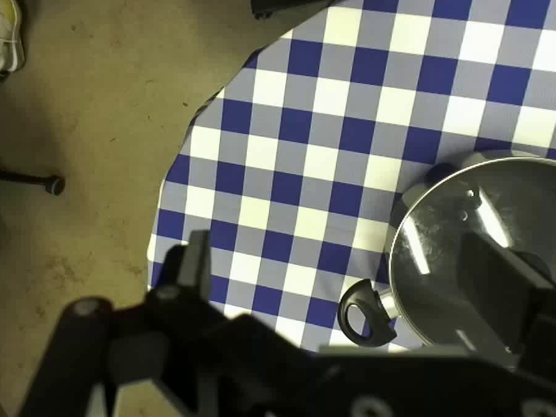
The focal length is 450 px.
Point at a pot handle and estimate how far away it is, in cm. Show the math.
Location: (360, 296)
Opposite edges: (342, 330), (383, 306)
Span in pixels = √((383 − 342)² + (330 − 306)²) = 48 px
Real span ≈ 5.7 cm
Distance from the camera = focal length × real span ÷ span in pixels = 450 × 5.7 ÷ 48 = 53.4 cm
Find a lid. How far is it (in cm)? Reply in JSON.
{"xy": [548, 210], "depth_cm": 55.1}
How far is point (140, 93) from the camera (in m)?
1.479
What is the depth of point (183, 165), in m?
0.660
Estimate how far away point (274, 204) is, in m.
0.646
